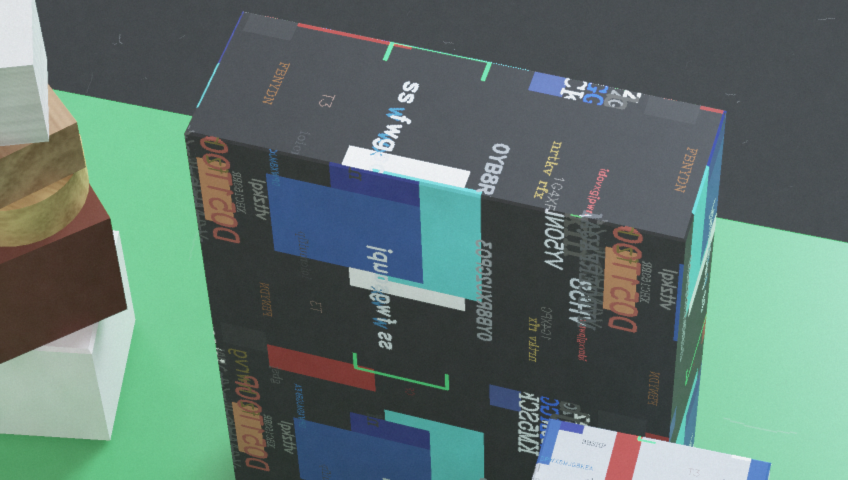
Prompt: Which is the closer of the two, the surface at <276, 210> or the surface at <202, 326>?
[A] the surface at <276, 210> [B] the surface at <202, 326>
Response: [A]

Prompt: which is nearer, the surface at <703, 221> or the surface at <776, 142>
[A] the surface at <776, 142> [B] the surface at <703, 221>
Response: [B]

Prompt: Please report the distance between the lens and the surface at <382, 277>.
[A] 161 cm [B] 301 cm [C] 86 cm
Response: [C]

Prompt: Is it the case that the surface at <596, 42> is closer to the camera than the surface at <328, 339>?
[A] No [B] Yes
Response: [A]

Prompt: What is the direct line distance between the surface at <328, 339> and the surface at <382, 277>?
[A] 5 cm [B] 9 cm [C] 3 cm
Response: [A]

